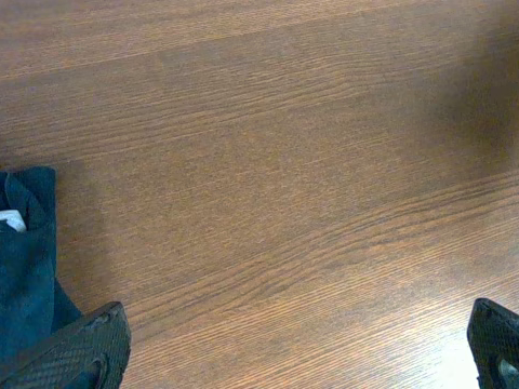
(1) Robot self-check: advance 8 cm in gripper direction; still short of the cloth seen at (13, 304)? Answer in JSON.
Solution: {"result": true}
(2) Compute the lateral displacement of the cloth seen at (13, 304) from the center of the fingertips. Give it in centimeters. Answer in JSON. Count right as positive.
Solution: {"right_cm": -19.2}
